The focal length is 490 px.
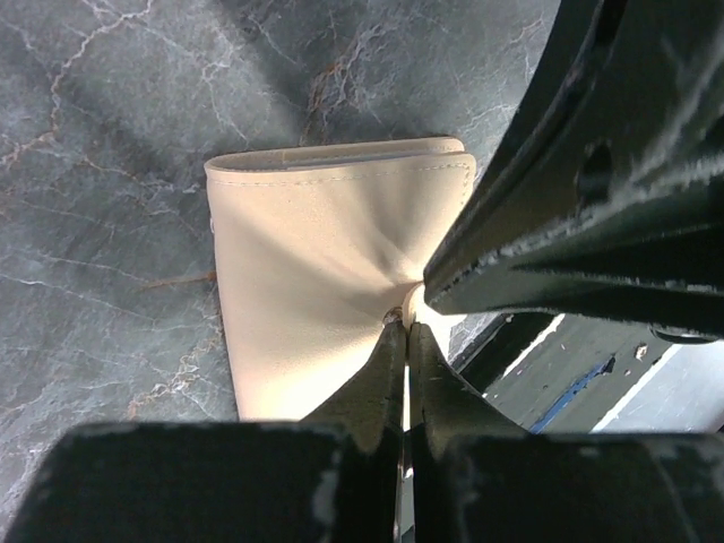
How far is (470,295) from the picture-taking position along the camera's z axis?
0.121m

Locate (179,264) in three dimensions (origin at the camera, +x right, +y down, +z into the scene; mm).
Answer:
(-48, -2, 137)

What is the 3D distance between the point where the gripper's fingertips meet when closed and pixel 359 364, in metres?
0.022

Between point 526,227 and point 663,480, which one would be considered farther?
point 526,227

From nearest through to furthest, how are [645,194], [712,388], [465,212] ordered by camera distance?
[645,194] < [465,212] < [712,388]

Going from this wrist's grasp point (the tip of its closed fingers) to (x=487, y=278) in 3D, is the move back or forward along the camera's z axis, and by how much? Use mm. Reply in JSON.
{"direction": "back", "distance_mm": 38}

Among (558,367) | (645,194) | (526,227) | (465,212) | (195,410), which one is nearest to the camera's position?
(645,194)

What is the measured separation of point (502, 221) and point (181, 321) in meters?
0.097

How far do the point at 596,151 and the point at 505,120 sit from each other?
10.1 centimetres

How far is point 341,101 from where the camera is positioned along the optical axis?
0.438 ft

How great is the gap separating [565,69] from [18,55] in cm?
10.3

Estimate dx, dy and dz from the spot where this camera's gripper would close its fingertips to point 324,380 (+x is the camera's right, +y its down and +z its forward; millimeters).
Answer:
(-26, 16, 11)

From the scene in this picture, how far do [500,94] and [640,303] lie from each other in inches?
3.22

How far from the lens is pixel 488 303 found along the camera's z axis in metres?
0.125

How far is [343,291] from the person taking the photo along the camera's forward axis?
0.480ft

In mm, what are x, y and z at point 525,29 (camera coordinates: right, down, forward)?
(50, -74, 146)

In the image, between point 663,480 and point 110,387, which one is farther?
point 110,387

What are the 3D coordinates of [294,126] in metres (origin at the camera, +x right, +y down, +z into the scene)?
(-0.017, -0.038, 0.131)

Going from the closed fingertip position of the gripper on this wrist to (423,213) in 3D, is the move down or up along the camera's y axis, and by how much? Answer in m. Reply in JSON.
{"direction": "up", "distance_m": 0.036}

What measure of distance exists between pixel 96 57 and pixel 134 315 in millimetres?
64

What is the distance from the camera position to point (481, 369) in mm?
224

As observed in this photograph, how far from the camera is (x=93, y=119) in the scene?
113 millimetres

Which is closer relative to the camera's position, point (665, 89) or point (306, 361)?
point (665, 89)

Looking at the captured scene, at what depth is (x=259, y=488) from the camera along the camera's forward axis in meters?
0.032

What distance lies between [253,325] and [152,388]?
0.036 meters

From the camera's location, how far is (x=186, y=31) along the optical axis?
11.2 cm

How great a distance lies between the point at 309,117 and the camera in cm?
13.2
